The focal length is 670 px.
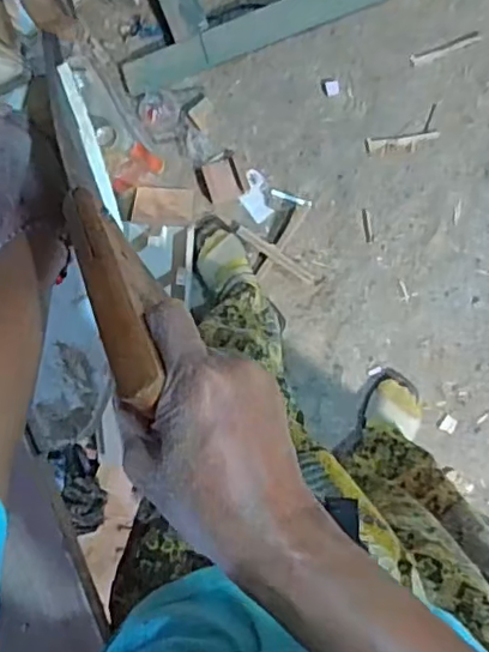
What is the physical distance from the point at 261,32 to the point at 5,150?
0.850m

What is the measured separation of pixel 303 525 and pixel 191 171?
99.0cm

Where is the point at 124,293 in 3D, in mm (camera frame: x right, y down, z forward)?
(-53, -15, 289)

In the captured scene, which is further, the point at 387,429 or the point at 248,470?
the point at 387,429

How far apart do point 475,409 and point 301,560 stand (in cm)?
100.1

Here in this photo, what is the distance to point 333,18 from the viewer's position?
1.122 meters

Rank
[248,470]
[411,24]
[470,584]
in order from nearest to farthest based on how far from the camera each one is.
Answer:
1. [248,470]
2. [470,584]
3. [411,24]

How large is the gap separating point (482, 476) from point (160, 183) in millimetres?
758

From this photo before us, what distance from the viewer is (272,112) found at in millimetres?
1172

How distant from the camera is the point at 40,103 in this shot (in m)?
0.441

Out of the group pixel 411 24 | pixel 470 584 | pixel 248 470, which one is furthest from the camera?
pixel 411 24

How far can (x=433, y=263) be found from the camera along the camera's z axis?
1179mm

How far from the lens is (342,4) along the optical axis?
1.102m

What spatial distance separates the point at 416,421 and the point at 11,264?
0.946 meters

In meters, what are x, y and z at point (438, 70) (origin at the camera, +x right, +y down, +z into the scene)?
(0.333, -0.444, 1.150)

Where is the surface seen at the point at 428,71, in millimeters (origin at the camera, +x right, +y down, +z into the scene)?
(317, -443, 1151)

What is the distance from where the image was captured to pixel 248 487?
26.8 centimetres

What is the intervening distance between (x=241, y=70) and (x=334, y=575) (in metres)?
1.041

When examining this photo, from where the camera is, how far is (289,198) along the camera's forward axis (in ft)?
3.886

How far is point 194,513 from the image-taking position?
0.268 metres

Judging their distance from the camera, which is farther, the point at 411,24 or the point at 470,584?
the point at 411,24

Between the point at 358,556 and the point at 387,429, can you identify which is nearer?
the point at 358,556

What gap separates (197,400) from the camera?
0.260 meters
